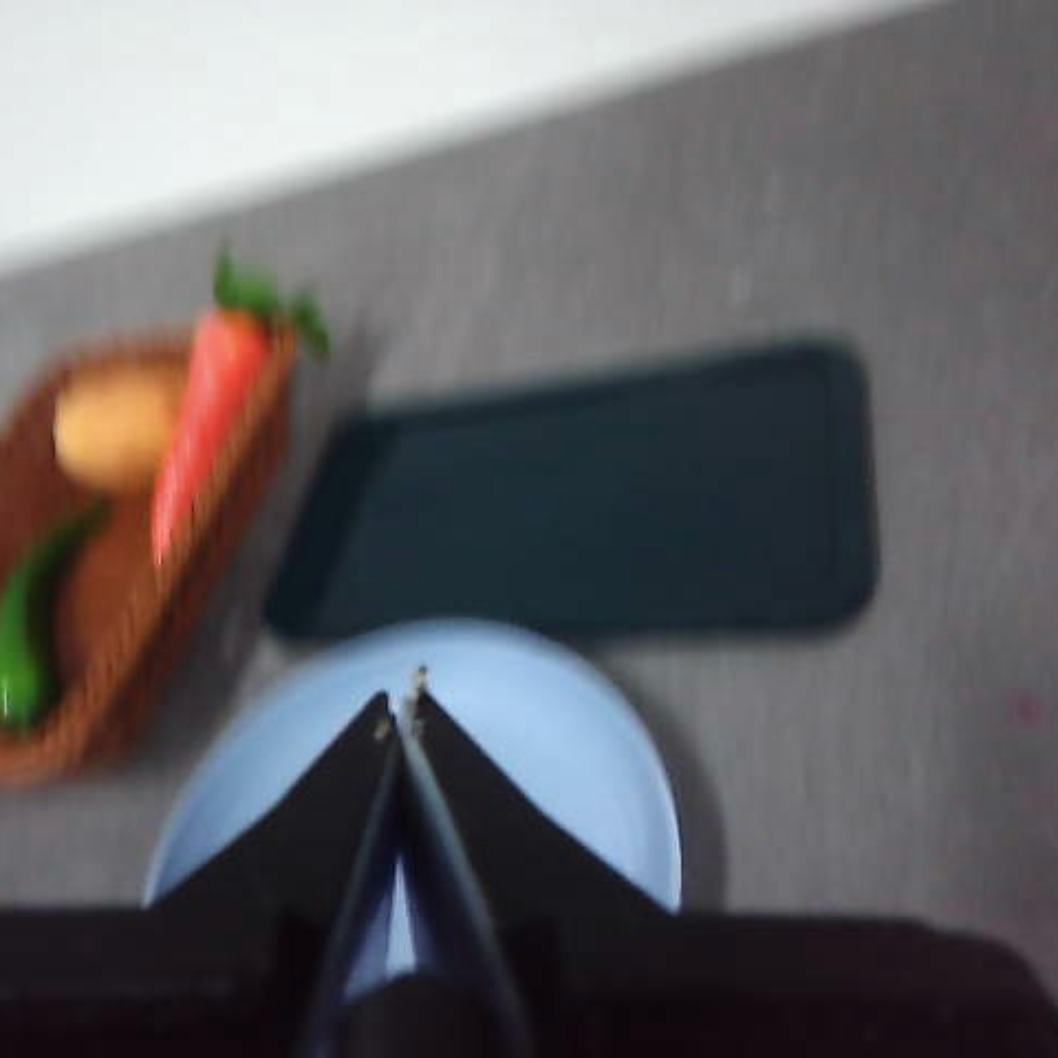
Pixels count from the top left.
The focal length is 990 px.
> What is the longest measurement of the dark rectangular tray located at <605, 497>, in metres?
Around 0.270 m.
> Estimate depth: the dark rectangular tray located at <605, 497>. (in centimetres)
Around 44.2 cm.
